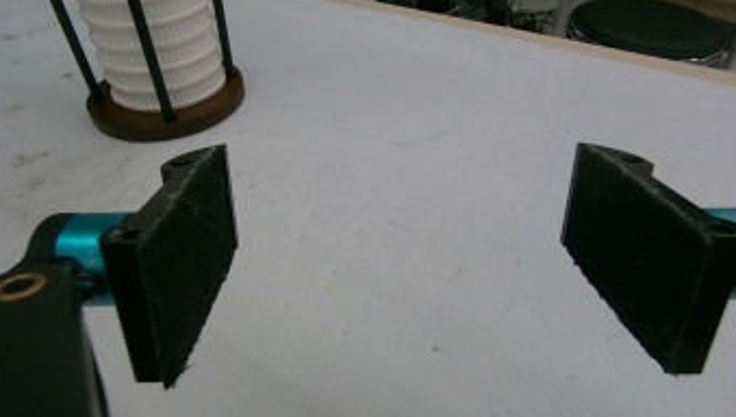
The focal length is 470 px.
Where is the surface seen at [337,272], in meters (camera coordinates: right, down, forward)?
(-0.014, 0.030, 0.222)

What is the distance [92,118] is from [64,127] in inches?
0.95

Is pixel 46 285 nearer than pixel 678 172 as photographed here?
Yes

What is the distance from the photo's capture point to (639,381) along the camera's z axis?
184 mm

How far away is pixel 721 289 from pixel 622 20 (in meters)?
1.136

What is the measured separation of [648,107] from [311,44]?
0.270 meters

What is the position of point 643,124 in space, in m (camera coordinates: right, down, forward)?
(0.185, -0.056, 0.317)

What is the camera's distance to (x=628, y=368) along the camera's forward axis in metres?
0.188

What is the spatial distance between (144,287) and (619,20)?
117.6cm

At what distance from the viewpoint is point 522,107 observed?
0.333m

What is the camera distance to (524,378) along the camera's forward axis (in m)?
0.184

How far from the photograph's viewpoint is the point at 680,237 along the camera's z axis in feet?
0.246

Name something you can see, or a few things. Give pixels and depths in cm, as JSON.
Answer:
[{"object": "holder", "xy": [166, 111], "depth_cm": 29.3}]

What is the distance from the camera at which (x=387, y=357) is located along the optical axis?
191 mm

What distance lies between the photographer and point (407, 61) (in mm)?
387

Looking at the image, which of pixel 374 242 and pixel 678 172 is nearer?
pixel 374 242

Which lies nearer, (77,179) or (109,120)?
(77,179)

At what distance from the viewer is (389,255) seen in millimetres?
231
